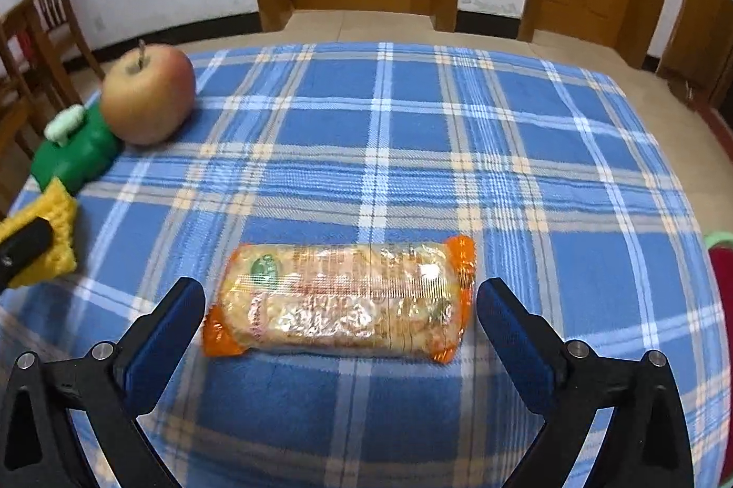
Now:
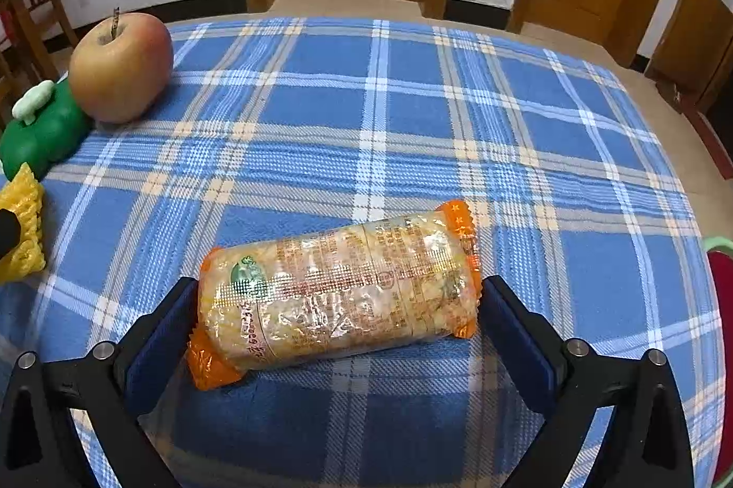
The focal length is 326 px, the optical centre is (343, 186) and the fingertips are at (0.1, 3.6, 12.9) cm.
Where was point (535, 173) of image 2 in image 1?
[526, 180]
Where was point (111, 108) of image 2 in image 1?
[141, 132]
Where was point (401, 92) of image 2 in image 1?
[403, 111]
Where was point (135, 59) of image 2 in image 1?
[162, 88]
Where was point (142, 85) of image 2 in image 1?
[169, 111]
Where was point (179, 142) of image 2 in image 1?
[204, 162]
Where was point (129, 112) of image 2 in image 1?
[158, 135]
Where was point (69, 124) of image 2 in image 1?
[101, 146]
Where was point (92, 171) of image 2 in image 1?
[124, 188]
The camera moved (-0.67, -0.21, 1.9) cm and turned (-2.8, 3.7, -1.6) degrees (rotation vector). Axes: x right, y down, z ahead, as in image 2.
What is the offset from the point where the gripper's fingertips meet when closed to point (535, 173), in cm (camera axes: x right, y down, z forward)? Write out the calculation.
Match in image 1: (526, 180)
Lens distortion: noticeable, but triangulation still works here
With the camera's turn undone = (526, 180) rotated by (2.8, -3.7, 1.6) degrees = (500, 169)
Parallax in x = 500 - 535 = -35 px
Pixels from centre = 500 - 343 = 157 px
Depth = (focal length × move right - pixels from centre × move ahead) / parallax = (326 × (-0.67) - 157 × 1.9) / (-35) = (-218.42 - 298.3) / (-35) = -516.72 / (-35) = 14.8 cm
Right of the camera ≈ 10.0 cm
Down from the camera ≈ -0.7 cm
Offset = (right, down, depth) - fingertips = (10.0, -0.7, 14.8) - (0.1, 3.6, 12.9) = (9.9, -4.3, 1.9) cm
Between the fingers? no
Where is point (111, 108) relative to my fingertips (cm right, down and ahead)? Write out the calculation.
Match in image 1: (141, 132)
Lens distortion: too large to triangulate
Estimated depth ≈ 14.0 cm
Right of the camera ≈ -12.6 cm
Down from the camera ≈ -4.2 cm
Offset = (right, down, depth) - fingertips = (-12.6, -4.2, 14.0) - (0.1, 3.6, 12.9) = (-12.7, -7.8, 1.1) cm
Between the fingers? no
